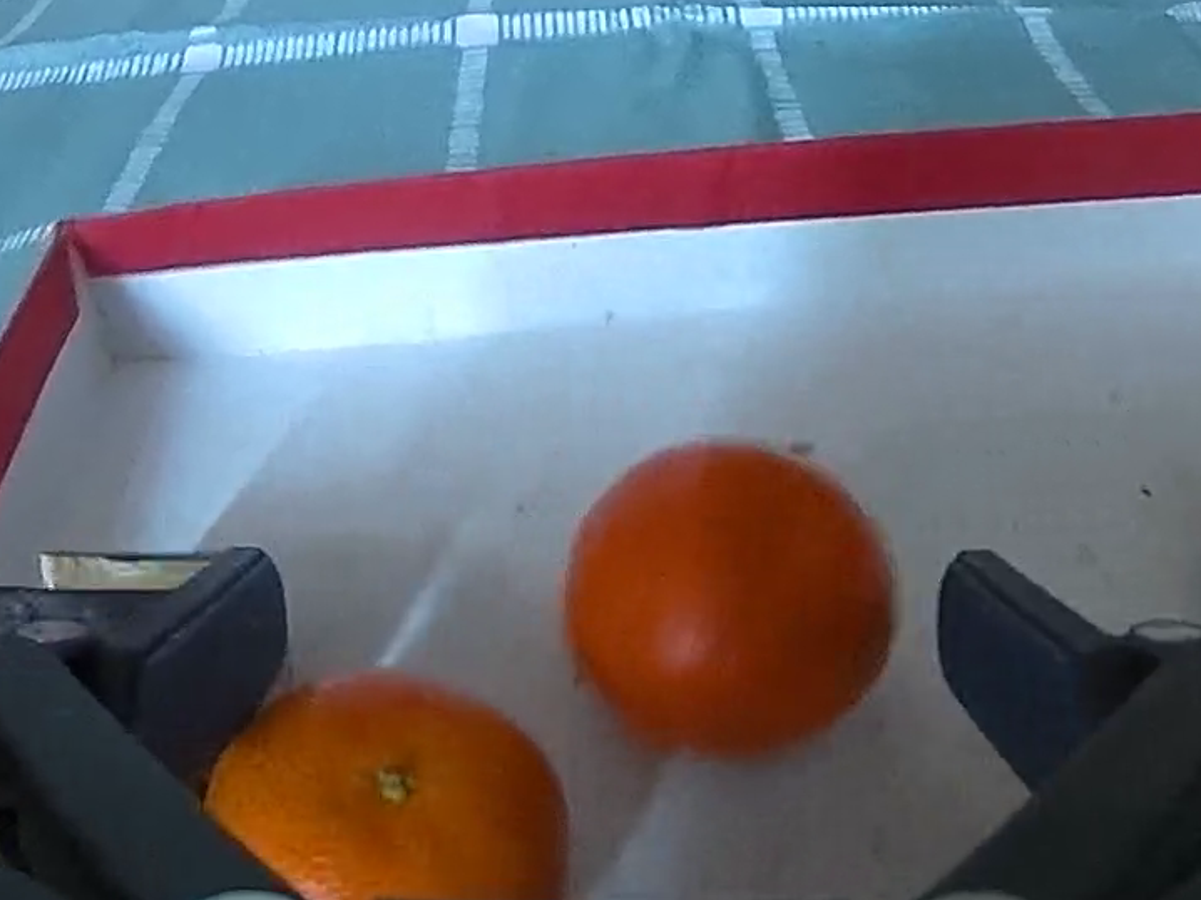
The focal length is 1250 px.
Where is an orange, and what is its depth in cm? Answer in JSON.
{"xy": [726, 582], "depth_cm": 14.4}
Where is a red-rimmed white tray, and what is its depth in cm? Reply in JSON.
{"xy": [1042, 342], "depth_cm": 23.8}
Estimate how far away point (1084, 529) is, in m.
0.198
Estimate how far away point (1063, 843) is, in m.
0.067
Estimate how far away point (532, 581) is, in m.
0.195
